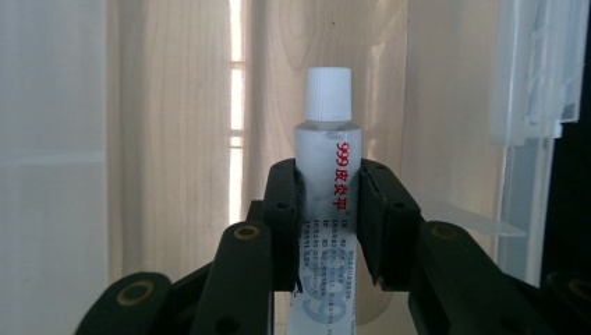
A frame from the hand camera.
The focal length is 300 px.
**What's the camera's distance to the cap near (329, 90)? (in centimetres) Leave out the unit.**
8.9

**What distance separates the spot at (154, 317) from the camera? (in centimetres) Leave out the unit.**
5.0

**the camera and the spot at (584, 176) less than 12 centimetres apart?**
No.

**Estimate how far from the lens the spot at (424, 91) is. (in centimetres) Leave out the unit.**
18.9

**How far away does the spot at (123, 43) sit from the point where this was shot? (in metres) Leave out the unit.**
0.183

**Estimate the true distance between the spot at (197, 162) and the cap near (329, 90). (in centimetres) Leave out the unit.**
12.5

